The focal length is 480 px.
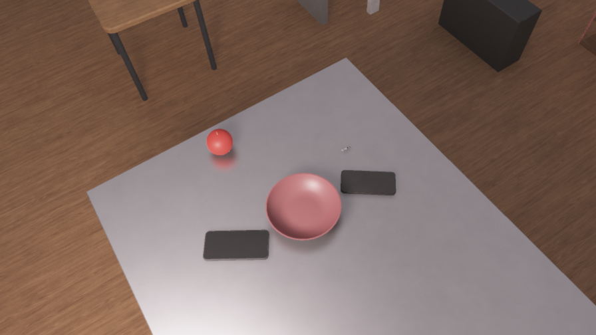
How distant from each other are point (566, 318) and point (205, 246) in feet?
2.724

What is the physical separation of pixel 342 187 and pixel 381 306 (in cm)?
31.5

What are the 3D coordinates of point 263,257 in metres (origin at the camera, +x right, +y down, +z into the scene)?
(-0.083, 0.215, 1.150)

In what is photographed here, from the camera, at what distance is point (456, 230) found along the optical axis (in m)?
1.172

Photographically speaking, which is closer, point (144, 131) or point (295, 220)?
point (295, 220)

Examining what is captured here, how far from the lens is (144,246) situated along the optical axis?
118.8cm

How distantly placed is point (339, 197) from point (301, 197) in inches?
4.10

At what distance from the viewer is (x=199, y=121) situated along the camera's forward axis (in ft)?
7.531

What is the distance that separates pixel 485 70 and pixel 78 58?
211.1 centimetres

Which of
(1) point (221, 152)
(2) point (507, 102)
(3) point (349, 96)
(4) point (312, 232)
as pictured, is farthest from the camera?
(2) point (507, 102)

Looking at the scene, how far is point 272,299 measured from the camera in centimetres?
110.3

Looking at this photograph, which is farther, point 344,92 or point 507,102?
point 507,102

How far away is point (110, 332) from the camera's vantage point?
1779 mm

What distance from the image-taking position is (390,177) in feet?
4.110

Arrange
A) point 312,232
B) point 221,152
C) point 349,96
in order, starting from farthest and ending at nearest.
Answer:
point 349,96 → point 221,152 → point 312,232

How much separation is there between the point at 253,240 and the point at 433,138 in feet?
4.176

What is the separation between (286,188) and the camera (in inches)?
48.70

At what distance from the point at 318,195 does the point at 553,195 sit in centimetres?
126.2

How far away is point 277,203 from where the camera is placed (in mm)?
1219

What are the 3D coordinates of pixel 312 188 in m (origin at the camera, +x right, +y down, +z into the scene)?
(0.037, 0.054, 1.241)

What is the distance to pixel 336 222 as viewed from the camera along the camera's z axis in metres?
1.157

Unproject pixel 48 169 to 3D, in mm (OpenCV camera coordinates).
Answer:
(-1135, 11, 2186)
